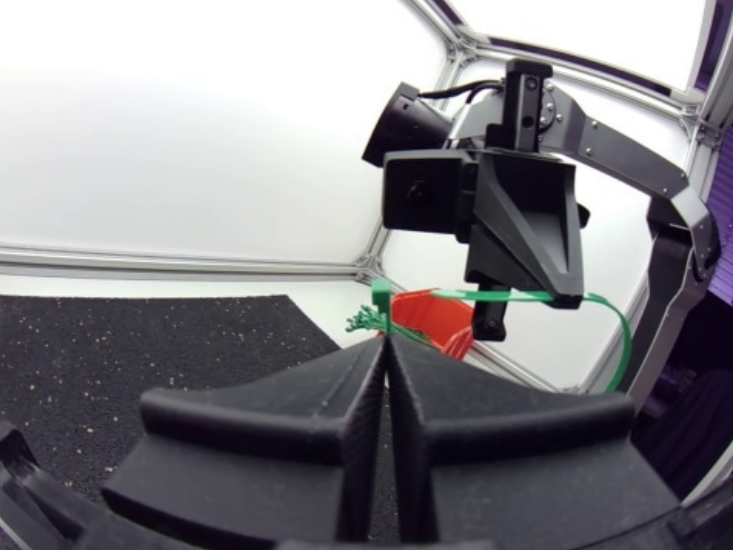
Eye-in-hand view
Relative to the camera, the surface at [458, 493] sits at a depth of 0.035 meters.
Relative to the camera, the surface at [302, 157] sits at a depth of 0.734 meters.
Going straight from the surface at [636, 245] to the surface at [427, 328] covers 0.539 meters.
The surface at [427, 328] sits 0.825 meters from the camera.
The segment joining the surface at [458, 493] and the surface at [384, 536] has a length of 0.358 meters.
Looking at the surface at [288, 221] and the surface at [476, 119], the one further back is the surface at [288, 221].
As for the surface at [384, 536] and the surface at [636, 245], the farther away is the surface at [636, 245].
The estimated distance from the surface at [476, 119] to the surface at [288, 221] is 0.622 meters.
